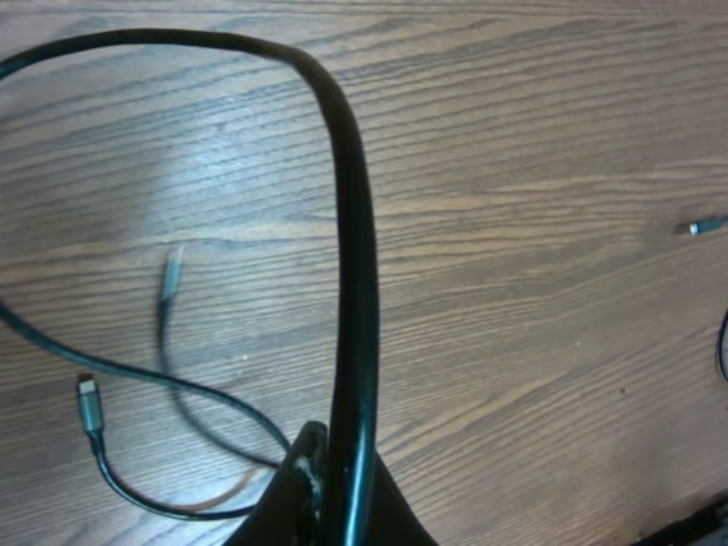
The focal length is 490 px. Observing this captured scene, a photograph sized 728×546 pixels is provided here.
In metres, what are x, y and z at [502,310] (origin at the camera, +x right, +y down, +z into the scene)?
(0.108, 0.029, 0.393)

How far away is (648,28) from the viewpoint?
0.42m

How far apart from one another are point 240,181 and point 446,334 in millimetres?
187

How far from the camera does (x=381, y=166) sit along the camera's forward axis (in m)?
0.33

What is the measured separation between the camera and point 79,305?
0.27 meters

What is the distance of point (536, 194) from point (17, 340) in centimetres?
36.3

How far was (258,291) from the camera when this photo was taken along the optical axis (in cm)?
31.0

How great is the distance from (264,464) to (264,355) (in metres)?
0.08

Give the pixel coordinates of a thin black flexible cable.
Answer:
(352, 228)

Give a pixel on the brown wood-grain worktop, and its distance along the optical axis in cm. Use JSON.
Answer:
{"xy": [536, 122], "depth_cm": 38.2}

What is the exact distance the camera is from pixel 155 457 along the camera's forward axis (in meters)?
0.30

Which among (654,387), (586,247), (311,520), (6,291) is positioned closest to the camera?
(311,520)

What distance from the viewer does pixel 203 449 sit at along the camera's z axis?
30.8 centimetres

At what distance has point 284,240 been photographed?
12.30 inches

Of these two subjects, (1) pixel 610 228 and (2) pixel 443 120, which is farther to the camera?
(1) pixel 610 228

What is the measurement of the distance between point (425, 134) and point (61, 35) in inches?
8.82

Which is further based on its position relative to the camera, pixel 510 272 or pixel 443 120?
pixel 510 272

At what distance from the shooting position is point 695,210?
472 mm

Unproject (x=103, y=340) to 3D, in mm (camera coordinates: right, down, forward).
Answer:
(-150, 39, 276)
